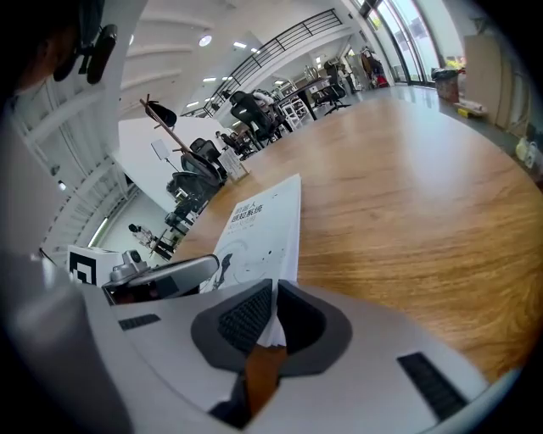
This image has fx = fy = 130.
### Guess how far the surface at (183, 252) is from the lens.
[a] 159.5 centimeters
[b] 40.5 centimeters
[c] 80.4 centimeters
[b] 40.5 centimeters

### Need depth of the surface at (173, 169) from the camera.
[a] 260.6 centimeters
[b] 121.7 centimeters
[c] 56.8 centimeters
[a] 260.6 centimeters

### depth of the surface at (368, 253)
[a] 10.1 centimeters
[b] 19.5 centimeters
[a] 10.1 centimeters

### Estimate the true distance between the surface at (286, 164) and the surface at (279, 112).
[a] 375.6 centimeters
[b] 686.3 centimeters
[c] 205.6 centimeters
[c] 205.6 centimeters

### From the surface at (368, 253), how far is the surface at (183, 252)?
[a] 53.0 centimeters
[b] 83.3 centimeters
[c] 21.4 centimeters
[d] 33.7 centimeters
[a] 53.0 centimeters

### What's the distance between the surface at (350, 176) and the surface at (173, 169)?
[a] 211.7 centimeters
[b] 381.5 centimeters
[b] 381.5 centimeters

